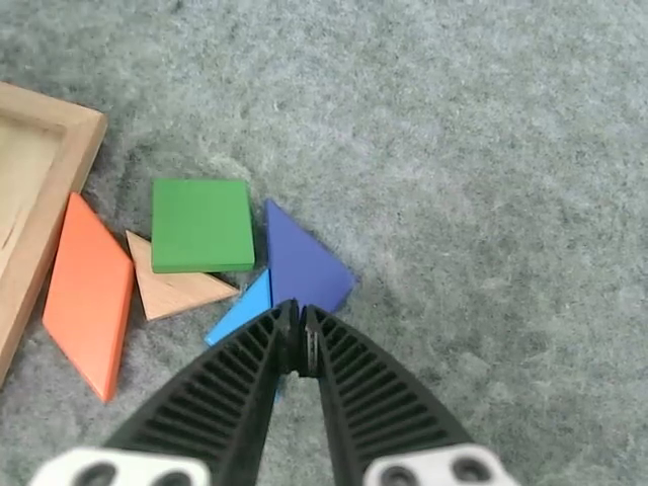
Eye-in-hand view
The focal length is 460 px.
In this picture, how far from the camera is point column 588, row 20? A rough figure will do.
0.24 meters
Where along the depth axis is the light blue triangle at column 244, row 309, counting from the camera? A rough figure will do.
0.17 meters
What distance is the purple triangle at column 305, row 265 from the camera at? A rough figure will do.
0.17 meters
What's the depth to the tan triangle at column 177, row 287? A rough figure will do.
0.16 meters
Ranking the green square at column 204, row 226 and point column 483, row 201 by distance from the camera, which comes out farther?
Point column 483, row 201
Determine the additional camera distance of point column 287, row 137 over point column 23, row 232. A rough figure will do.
0.03 meters
